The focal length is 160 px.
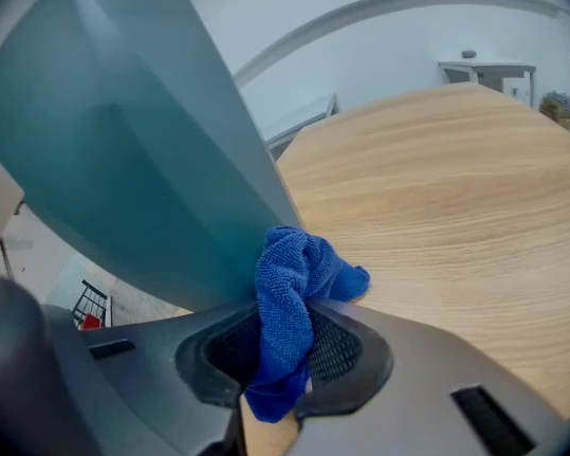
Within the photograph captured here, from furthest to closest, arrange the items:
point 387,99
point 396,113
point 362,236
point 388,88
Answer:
point 388,88
point 387,99
point 396,113
point 362,236

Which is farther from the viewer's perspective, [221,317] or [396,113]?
[396,113]

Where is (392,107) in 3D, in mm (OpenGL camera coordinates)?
(350, 385, -380)

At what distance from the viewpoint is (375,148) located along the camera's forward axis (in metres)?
0.28

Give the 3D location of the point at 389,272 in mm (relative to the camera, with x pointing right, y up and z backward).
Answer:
(103, -45, -140)

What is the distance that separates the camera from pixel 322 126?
0.59m

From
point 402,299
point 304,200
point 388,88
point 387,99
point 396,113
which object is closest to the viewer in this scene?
point 402,299

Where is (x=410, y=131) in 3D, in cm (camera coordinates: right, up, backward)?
(26.7, 20.0, -25.4)

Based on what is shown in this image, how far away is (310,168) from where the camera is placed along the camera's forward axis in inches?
14.55

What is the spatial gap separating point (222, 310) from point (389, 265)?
0.502ft

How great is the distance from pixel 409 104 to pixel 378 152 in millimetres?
329

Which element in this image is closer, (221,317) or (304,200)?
(221,317)

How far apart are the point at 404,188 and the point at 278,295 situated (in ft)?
0.71

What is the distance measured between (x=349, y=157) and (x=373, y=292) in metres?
0.28

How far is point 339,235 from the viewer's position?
0.20m

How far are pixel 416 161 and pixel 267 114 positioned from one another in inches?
83.86

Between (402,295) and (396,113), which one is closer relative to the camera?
(402,295)

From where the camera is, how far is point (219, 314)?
0.07 meters

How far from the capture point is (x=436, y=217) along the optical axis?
14.2cm

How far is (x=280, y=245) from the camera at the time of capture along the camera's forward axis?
8.5 cm

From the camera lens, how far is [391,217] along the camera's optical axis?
173 mm

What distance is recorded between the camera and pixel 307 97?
150.2 cm

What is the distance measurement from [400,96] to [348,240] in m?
0.68
